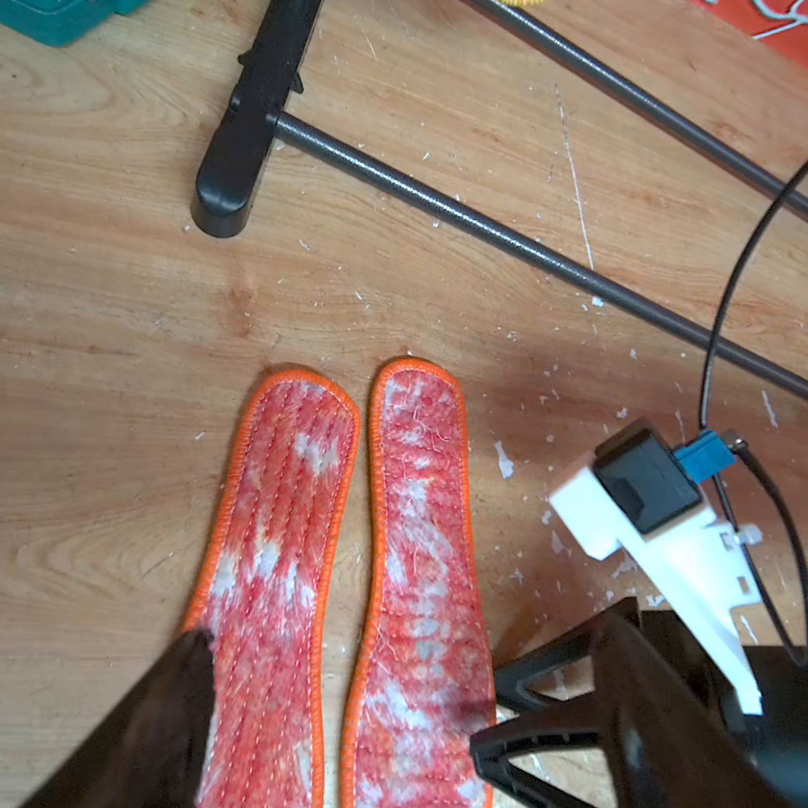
In the camera's view, which direction should the gripper travel to get farther from the mottled red-white insole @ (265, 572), right or left?
Answer:
right
Seen through the back of a slide of this image, which side holds the mottled red-white insole, right or left?
Answer:
right
